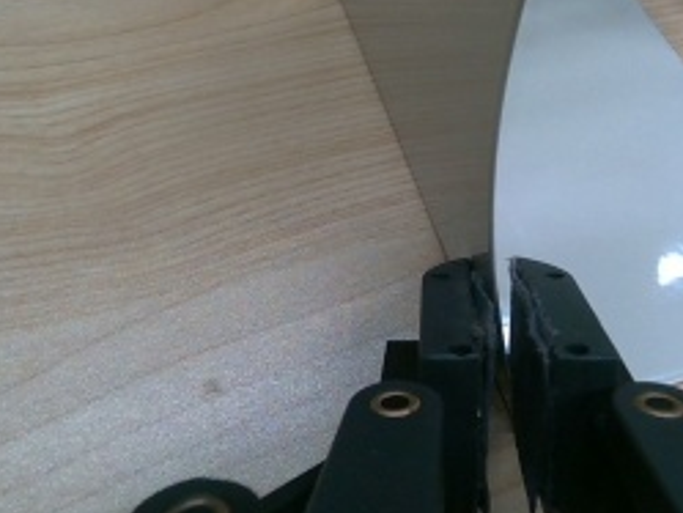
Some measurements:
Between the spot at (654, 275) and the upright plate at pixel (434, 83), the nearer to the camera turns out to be the upright plate at pixel (434, 83).
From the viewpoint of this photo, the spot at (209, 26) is 8.0 inches away.
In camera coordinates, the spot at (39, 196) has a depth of 6.4 inches.
